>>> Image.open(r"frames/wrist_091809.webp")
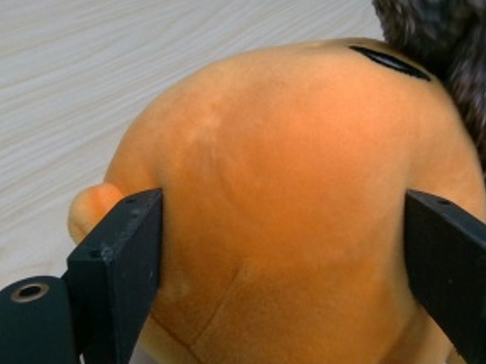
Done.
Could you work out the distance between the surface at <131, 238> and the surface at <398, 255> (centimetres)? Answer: roughly 6.1 centimetres
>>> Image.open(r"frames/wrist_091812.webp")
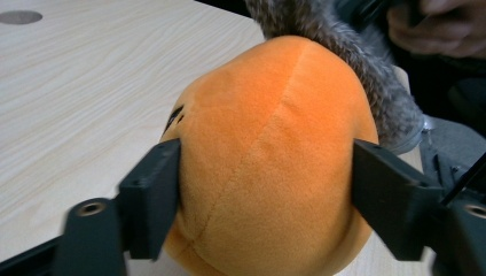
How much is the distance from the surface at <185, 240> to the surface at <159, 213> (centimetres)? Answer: I'd say 2.0 centimetres.
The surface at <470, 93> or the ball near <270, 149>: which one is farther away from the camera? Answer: It's the surface at <470, 93>.
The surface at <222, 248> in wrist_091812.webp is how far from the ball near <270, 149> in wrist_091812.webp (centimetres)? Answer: Looks like 3.5 centimetres.
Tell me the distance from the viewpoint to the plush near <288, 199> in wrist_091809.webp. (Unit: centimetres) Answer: I'd say 8.1 centimetres.
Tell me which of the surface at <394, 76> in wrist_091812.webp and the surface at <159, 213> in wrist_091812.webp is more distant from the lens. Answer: My answer is the surface at <394, 76> in wrist_091812.webp.
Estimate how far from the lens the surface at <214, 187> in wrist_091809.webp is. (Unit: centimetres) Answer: It's roughly 8.5 centimetres from the lens.
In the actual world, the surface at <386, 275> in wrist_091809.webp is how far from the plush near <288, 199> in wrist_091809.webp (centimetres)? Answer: Estimated: 2.9 centimetres.
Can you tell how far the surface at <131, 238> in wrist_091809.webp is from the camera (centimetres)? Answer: Maybe 7.0 centimetres.
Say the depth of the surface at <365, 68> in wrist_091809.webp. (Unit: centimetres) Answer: It's about 9.2 centimetres away.
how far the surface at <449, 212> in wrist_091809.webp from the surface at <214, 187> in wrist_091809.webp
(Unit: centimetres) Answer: I'd say 5.2 centimetres.
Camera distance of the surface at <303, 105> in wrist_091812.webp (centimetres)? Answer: 8.3 centimetres or so.
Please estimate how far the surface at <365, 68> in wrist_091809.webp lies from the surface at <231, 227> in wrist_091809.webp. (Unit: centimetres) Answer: Best guess: 5.2 centimetres.
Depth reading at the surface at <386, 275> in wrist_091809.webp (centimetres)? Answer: Close to 8.4 centimetres.
